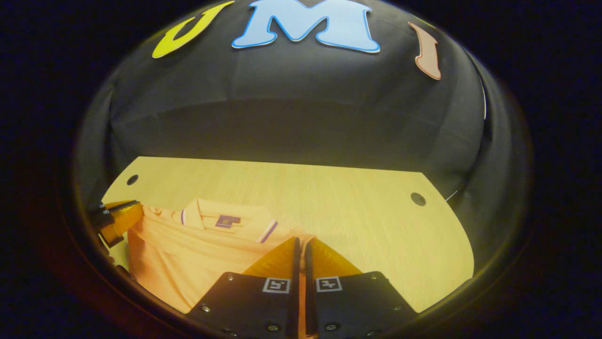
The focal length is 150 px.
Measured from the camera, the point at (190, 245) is 15.7 cm away.
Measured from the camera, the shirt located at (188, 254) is 14.4 cm away.
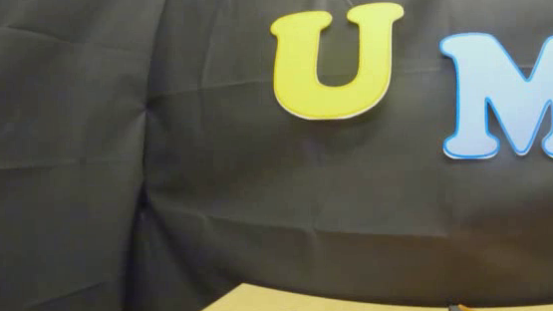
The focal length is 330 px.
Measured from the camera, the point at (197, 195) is 92.8 cm away.
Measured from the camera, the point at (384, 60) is 69.7 cm away.
